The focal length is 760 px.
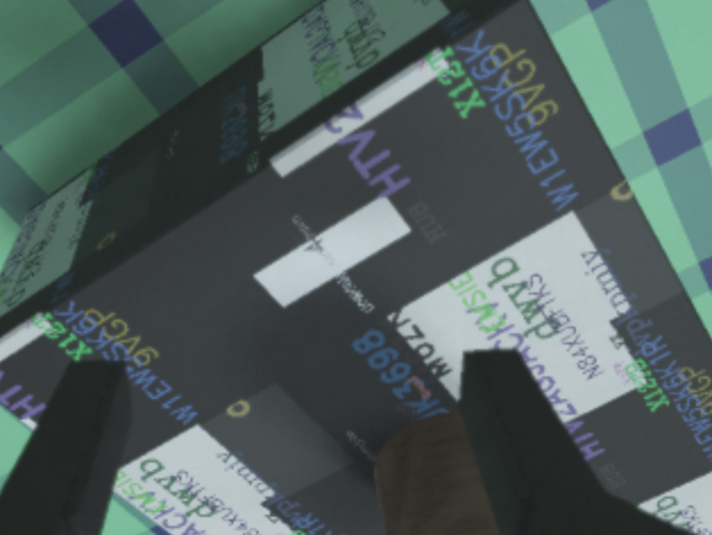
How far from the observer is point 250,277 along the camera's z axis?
0.518 feet

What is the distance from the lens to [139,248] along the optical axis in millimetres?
151

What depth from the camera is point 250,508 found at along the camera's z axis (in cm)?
20.0

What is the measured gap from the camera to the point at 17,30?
190 millimetres

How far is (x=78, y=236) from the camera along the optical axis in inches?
6.95

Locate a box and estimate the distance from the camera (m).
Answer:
(363, 291), 0.164 m

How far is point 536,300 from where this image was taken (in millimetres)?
171

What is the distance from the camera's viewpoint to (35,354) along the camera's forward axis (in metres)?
0.163
